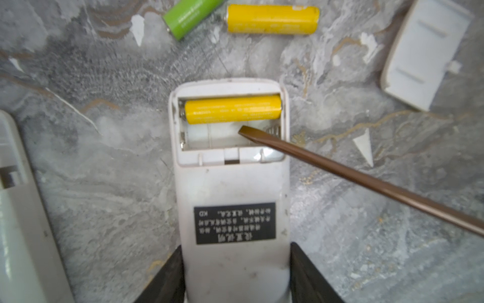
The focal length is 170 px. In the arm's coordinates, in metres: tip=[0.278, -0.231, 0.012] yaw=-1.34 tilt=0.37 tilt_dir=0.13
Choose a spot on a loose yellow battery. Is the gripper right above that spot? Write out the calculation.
Loose yellow battery: pixel (272, 19)
Spot straight below the gripper: (235, 254)
Offset right in the image ≈ 0.017 m
Offset up in the image ≈ 0.111 m
Image right, in the arm's axes = (cos(yaw), sin(yaw)) = (cos(-1.34), sin(-1.34)) = (0.229, -0.973)
Image up, in the arm's axes = (-sin(yaw), cos(yaw)) = (0.973, 0.229)
Move = offset right · image right + offset up · image up = 0.017 · (0.229, -0.973) + 0.111 · (0.973, 0.229) = (0.112, 0.009) m
Goal = tip + move = (0.278, -0.231) + (0.112, 0.009) = (0.390, -0.222) m
Distance to move = √(0.112² + 0.009²) = 0.112 m
Lined up (within 0.02 m)? 0.112 ≥ 0.02, so no
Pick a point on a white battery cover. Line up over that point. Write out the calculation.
White battery cover: pixel (424, 52)
Spot straight below the gripper: (235, 254)
Offset right in the image ≈ 0.098 m
Offset up in the image ≈ 0.102 m
Image right, in the arm's axes = (cos(yaw), sin(yaw)) = (cos(-1.34), sin(-1.34)) = (0.229, -0.973)
Image up, in the arm's axes = (-sin(yaw), cos(yaw)) = (0.973, 0.229)
Move = offset right · image right + offset up · image up = 0.098 · (0.229, -0.973) + 0.102 · (0.973, 0.229) = (0.122, -0.072) m
Goal = tip + move = (0.278, -0.231) + (0.122, -0.072) = (0.400, -0.303) m
Distance to move = √(0.122² + (-0.072)²) = 0.142 m
Lined up before moving (within 0.02 m)? 0.142 ≥ 0.02, so no
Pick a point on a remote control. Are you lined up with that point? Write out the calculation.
Remote control: pixel (233, 210)
Spot straight below the gripper: (235, 254)
Offset right in the image ≈ -0.001 m
Offset up in the image ≈ 0.030 m
Image right, in the arm's axes = (cos(yaw), sin(yaw)) = (cos(-1.34), sin(-1.34)) = (0.229, -0.973)
Image up, in the arm's axes = (-sin(yaw), cos(yaw)) = (0.973, 0.229)
Move = offset right · image right + offset up · image up = -0.001 · (0.229, -0.973) + 0.030 · (0.973, 0.229) = (0.029, 0.008) m
Goal = tip + move = (0.278, -0.231) + (0.029, 0.008) = (0.307, -0.223) m
Distance to move = √(0.029² + 0.008²) = 0.030 m
Lined up (within 0.02 m)? 0.030 ≥ 0.02, so no
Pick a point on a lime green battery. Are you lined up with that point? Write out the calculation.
Lime green battery: pixel (192, 15)
Spot straight below the gripper: (235, 254)
Offset right in the image ≈ -0.020 m
Offset up in the image ≈ 0.113 m
Image right, in the arm's axes = (cos(yaw), sin(yaw)) = (cos(-1.34), sin(-1.34)) = (0.229, -0.973)
Image up, in the arm's axes = (-sin(yaw), cos(yaw)) = (0.973, 0.229)
Move = offset right · image right + offset up · image up = -0.020 · (0.229, -0.973) + 0.113 · (0.973, 0.229) = (0.105, 0.045) m
Goal = tip + move = (0.278, -0.231) + (0.105, 0.045) = (0.383, -0.186) m
Distance to move = √(0.105² + 0.045²) = 0.114 m
Lined up (within 0.02 m)? 0.114 ≥ 0.02, so no
